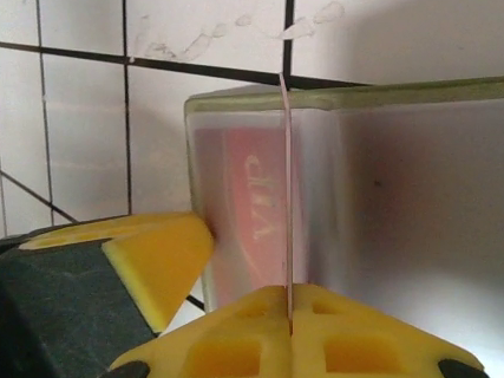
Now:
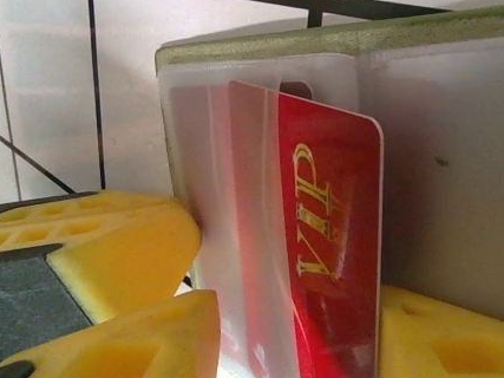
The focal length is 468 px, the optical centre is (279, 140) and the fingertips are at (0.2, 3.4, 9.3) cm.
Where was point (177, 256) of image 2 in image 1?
[196, 255]
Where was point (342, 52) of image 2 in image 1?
[319, 108]
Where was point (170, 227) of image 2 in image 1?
[191, 232]
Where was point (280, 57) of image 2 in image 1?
[274, 110]
